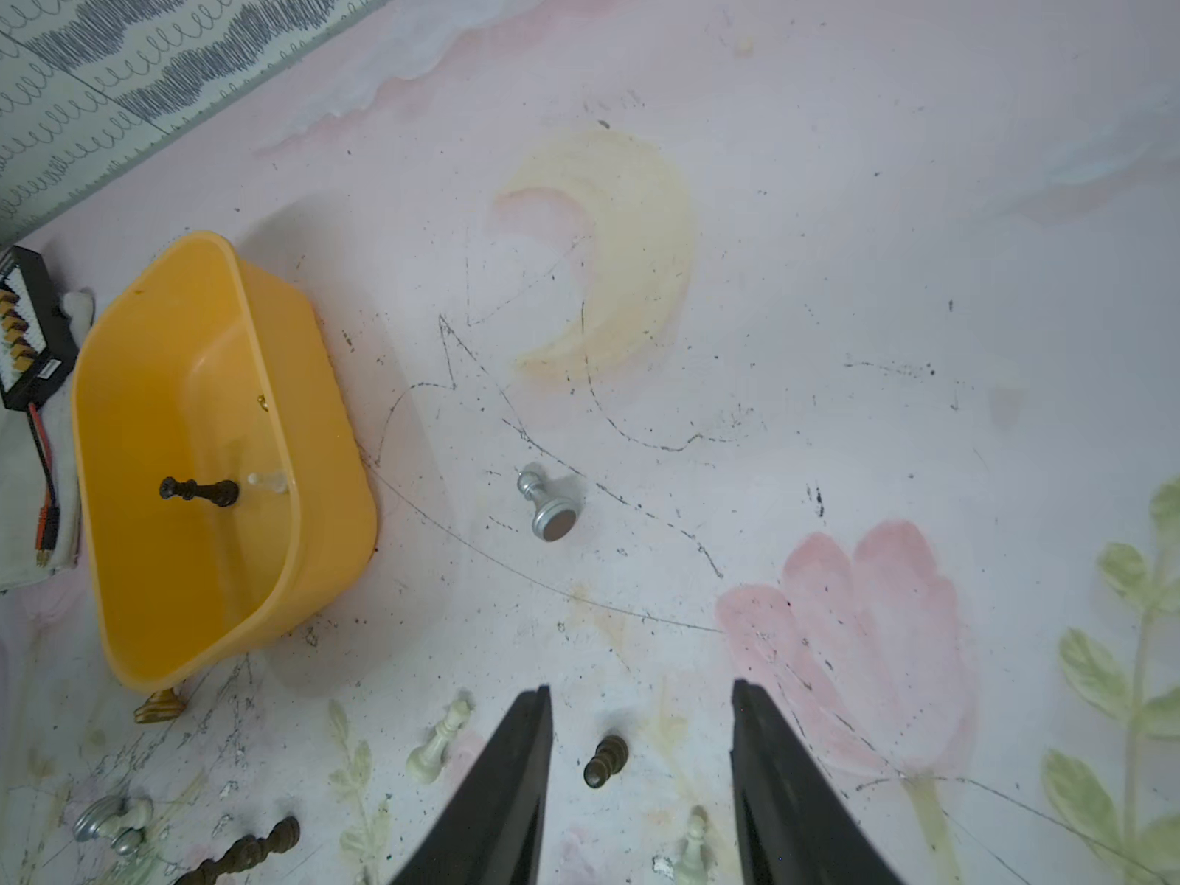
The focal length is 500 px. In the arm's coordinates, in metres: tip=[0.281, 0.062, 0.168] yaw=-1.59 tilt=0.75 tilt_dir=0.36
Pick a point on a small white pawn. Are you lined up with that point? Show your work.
Small white pawn: pixel (427, 757)
Where the gripper would land, going straight down: (740, 619)
Gap right in the image ≈ -0.168 m
Gap up in the image ≈ -0.074 m
Image right, in the arm's axes = (cos(yaw), sin(yaw)) = (cos(-1.59), sin(-1.59)) = (-0.019, -1.000)
Image up, in the arm's axes = (-sin(yaw), cos(yaw)) = (1.000, -0.019)
Move = gap right × image right + gap up × image up = -0.168 × (-0.019, -1.000) + (-0.074) × (1.000, -0.019) = (-0.071, 0.169) m
New position = tip + move = (0.281, 0.062) + (-0.071, 0.169) = (0.210, 0.231) m
Length of the move = √((-0.071)² + 0.169²) = 0.183 m
Lined up (within 0.02 m)? 0.183 ≥ 0.02, so no
